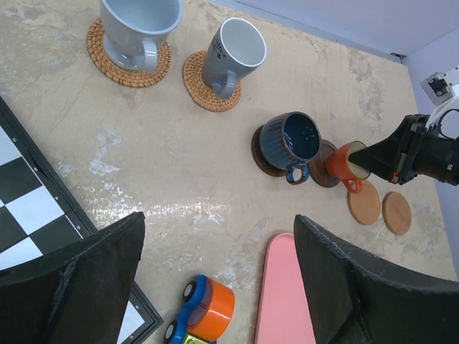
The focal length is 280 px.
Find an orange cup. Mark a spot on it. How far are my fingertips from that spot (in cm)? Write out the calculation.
Where the fingertips would meet: at (218, 220), depth ≈ 14.8 cm
Orange cup: at (346, 171), depth ≈ 46.0 cm
Forward = object depth − fingertip depth = 46.0 − 14.8 = 31.2 cm
Right of the fingertips ≈ 19.4 cm
Down from the fingertips ≈ -2.9 cm
Total distance = √(forward² + right² + down²) = √(31.2² + 19.4² + (-2.9)²) = 36.9 cm
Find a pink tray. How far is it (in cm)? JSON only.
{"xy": [284, 319], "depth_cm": 40.7}
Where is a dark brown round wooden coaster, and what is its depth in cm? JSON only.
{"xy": [265, 166], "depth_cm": 44.0}
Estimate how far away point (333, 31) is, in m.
0.641
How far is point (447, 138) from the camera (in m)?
0.374
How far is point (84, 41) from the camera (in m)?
0.351
